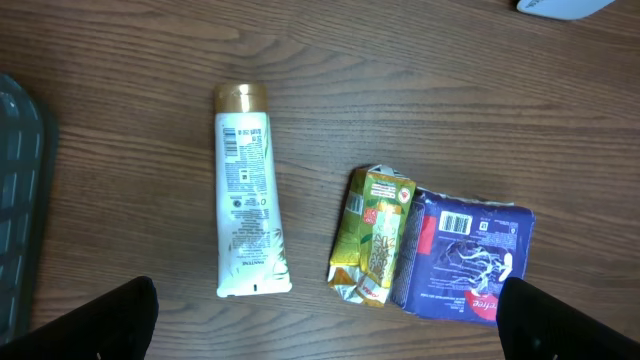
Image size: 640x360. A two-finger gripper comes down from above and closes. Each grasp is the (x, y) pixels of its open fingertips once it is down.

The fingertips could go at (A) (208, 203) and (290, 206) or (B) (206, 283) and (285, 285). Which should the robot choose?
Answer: A

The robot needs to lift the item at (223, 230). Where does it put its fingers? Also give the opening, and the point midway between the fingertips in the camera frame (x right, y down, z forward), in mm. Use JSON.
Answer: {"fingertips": [[208, 195], [288, 194]], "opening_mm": 80, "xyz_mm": [-72, 14, 329]}

